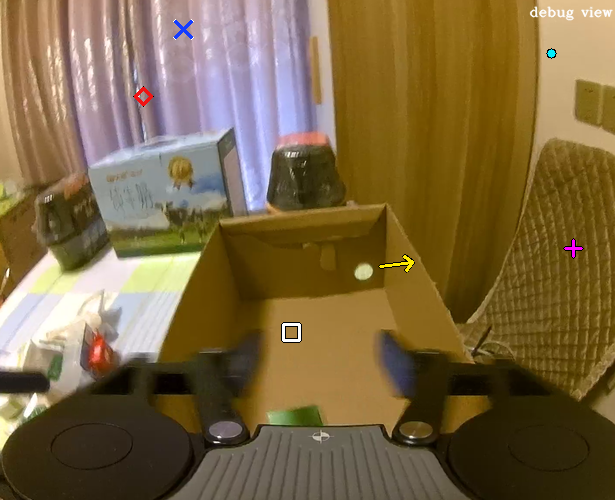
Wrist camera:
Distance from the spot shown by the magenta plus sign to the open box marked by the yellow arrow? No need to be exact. ~45 cm
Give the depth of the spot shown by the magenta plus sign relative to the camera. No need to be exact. ~47 cm
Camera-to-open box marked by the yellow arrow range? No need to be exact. ~30 cm
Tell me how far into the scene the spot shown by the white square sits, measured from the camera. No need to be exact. ~40 cm
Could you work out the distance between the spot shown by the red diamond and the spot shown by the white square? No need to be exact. ~140 cm
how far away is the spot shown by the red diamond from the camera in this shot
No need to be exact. ~125 cm
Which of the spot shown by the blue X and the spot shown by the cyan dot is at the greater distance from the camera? the spot shown by the blue X
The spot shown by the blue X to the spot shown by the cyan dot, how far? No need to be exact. ~142 cm
